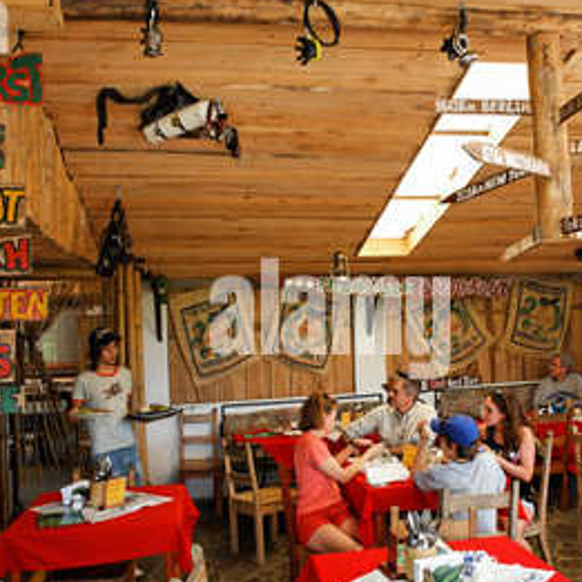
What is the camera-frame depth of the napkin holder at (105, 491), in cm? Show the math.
Opposite edges: (89, 493), (126, 493)
True size across the view ~ 22.1 cm
Apparent size = 126 - 89 = 37 px
Focal length ~ 630 px
Depth = focal length * true size / apparent size = 630 * 22.1 / 37 = 376.3 cm
